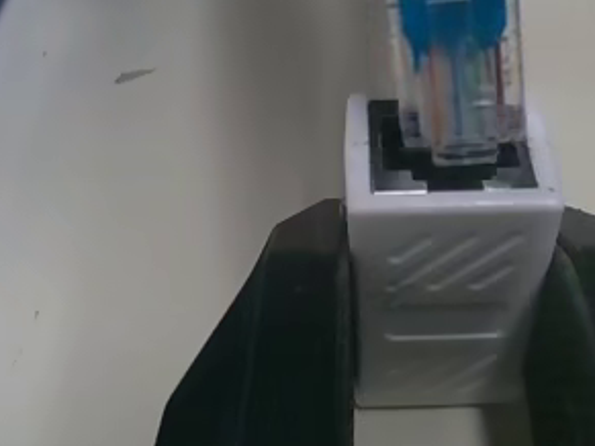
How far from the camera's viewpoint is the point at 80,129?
135 mm

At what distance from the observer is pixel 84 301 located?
0.374 feet

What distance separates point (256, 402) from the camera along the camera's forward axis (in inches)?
2.58

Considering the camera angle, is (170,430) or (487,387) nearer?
(170,430)

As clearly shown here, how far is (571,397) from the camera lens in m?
0.071

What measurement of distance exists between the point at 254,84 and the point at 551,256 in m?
0.073

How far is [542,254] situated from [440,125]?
0.016 m

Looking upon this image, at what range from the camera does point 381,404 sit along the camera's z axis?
94 mm

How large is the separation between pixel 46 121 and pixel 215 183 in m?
0.034

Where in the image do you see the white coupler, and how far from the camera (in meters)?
(448, 273), 0.078 meters

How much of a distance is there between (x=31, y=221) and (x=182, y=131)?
27mm

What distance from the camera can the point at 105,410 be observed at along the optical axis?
0.104 meters

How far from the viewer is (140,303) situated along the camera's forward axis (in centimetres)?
11.3

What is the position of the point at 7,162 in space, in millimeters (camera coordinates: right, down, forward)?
(-46, -10, 131)

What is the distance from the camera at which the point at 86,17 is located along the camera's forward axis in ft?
0.503

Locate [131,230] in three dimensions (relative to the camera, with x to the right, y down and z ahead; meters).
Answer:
(-0.024, 0.001, 0.121)

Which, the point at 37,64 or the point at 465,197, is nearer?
the point at 465,197

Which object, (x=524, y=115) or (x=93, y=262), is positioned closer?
(x=524, y=115)
